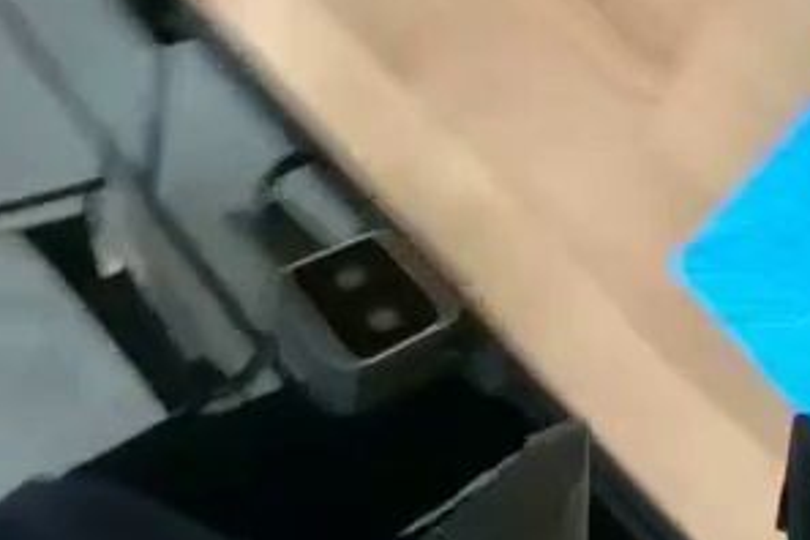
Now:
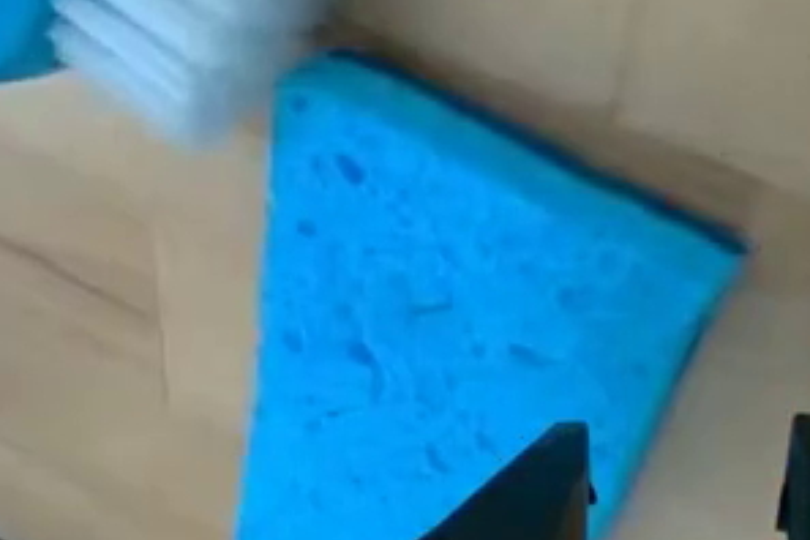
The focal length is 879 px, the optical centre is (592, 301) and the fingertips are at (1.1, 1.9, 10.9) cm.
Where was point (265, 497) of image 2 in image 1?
[734, 225]
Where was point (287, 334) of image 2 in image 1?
out of view
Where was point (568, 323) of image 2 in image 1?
out of view
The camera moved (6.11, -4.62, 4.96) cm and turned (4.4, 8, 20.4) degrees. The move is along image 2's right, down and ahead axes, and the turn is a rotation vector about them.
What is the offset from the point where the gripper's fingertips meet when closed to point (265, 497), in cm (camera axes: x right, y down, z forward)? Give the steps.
In image 1: (734, 225)
Lens distortion: small
With the camera's turn undone = (734, 225) rotated by (-4.4, -8, -20.4) degrees = (589, 269)
Parallax in x = 589 - 265 = 324 px
Pixels from centre = 589 - 592 = -3 px
Depth = (focal length · move right - pixels from centre · move ahead) / parallax = (879 · 6.11 - (-3) · 4.96) / 324 = (5370.69 - (-14.88)) / 324 = 5385.57 / 324 = 16.6 cm
Right of the camera = (x - centre x) · depth / focal length = (265 - 592) · 16.6 / 879 = -6.2 cm
Down from the camera = (y - centre y) · depth / focal length = (497 - 301) · 16.6 / 879 = 3.7 cm
Offset = (right, down, depth) - fingertips = (-6.2, 3.7, 16.6) - (1.1, 1.9, 10.9) = (-7.3, 1.8, 5.7) cm
Between the fingers? no
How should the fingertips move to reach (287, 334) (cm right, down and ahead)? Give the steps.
In image 1: out of view, so can't triangulate
Depth ≈ 13.7 cm
Right of the camera = (x - centre x) · depth / focal length = (287 - 592) · 13.7 / 879 = -4.8 cm
Down from the camera = (y - centre y) · depth / focal length = (334 - 301) · 13.7 / 879 = 0.5 cm
Offset = (right, down, depth) - fingertips = (-4.8, 0.5, 13.7) - (1.1, 1.9, 10.9) = (-5.9, -1.4, 2.8) cm
Between the fingers? no
